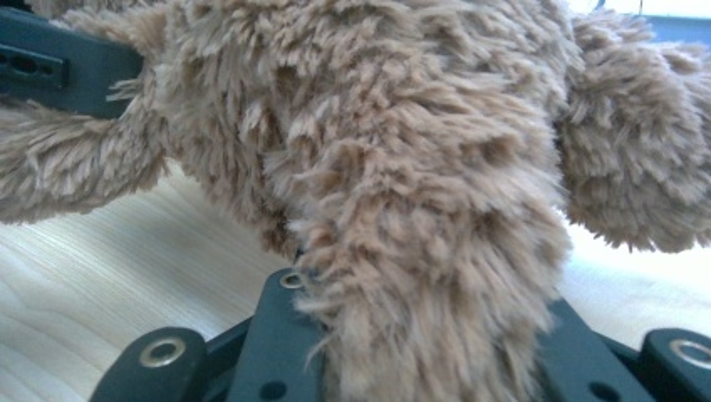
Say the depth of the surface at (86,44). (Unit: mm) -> 120 millimeters
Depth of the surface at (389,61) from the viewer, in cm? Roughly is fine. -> 8 centimeters
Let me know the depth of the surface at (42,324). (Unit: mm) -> 187 millimeters
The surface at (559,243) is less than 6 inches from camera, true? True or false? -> true
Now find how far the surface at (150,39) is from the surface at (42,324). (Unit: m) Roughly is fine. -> 0.16 meters
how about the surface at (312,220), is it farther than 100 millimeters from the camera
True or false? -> false
